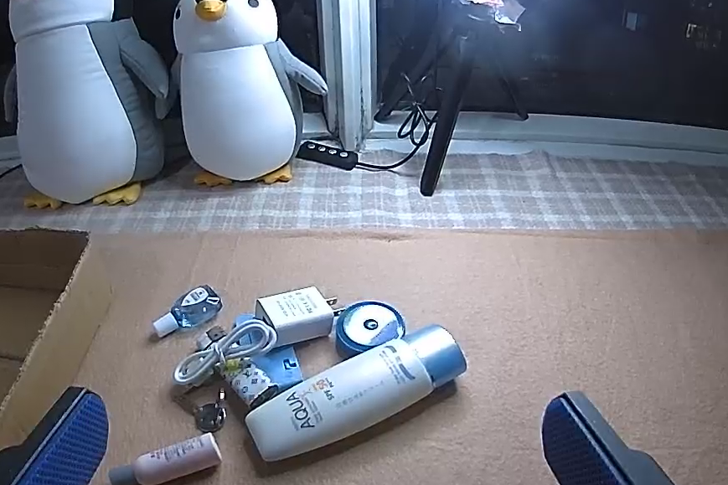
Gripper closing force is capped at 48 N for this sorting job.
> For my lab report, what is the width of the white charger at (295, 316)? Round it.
0.05 m
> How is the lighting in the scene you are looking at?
A bright white light shines from the top of the view, while the window behind is dark.
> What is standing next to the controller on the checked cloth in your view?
A plush penguin is standing just to the left of the controller.
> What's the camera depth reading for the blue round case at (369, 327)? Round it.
0.37 m
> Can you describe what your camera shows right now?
Two gripper fingers frame a pile of small items, including bottles and a charger, on a tan surface, with a cardboard box at the left and two plush penguins and a black tripod by a window behind.
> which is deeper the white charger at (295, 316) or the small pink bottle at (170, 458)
the white charger
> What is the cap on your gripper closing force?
48 N
